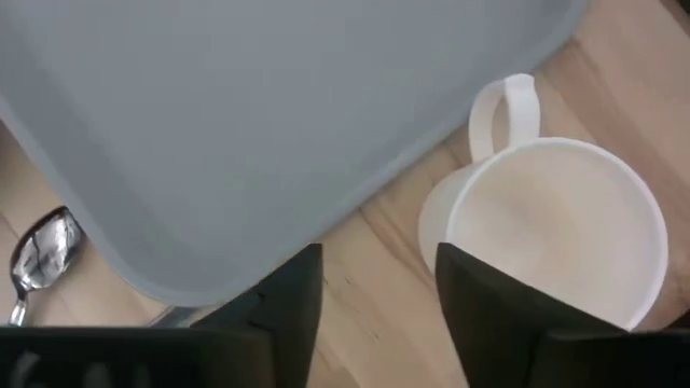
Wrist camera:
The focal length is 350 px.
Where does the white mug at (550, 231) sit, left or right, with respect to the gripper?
right
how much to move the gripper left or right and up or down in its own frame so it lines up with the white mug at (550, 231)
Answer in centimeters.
right 12.2 centimeters / down 4.6 centimeters
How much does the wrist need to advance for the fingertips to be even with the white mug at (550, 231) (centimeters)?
around 10.9 centimeters
